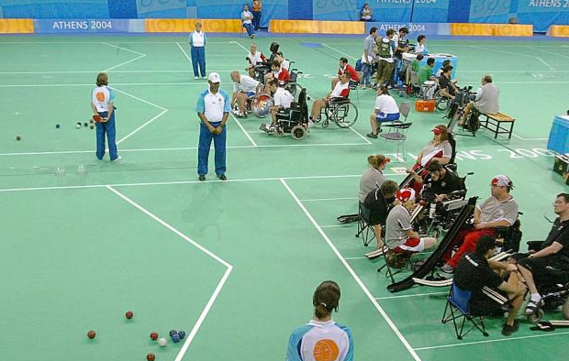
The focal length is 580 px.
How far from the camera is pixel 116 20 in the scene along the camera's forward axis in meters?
29.7

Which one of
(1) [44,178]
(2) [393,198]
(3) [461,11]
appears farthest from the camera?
(3) [461,11]

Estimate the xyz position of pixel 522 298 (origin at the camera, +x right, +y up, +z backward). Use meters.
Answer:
(2.96, -1.47, -7.26)

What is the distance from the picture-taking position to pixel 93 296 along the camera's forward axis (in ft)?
25.5

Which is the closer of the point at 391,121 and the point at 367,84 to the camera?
the point at 391,121

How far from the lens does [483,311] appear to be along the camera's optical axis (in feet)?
23.0

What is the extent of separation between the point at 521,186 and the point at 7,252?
32.0 ft

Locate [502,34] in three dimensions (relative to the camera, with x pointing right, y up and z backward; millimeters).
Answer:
(12856, 8635, -34440)

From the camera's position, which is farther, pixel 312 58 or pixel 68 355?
pixel 312 58

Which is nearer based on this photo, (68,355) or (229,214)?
(68,355)

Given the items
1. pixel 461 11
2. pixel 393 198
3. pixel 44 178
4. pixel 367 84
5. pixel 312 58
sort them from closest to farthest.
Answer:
pixel 393 198 < pixel 44 178 < pixel 367 84 < pixel 312 58 < pixel 461 11

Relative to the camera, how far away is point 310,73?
21643 mm

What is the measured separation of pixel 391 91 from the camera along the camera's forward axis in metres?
20.0

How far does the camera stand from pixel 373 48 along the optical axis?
20.2 m

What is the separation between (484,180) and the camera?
1234 centimetres

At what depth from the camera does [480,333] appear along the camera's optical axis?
24.2ft

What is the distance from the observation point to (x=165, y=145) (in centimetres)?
1376

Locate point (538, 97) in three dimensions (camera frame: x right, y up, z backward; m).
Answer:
(8.45, 2.77, -19.46)

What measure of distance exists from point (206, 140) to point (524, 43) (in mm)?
26197

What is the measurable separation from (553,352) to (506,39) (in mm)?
29462

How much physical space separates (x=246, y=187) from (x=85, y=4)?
21860 millimetres

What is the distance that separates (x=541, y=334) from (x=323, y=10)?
90.7ft

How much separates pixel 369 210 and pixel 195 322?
325 centimetres
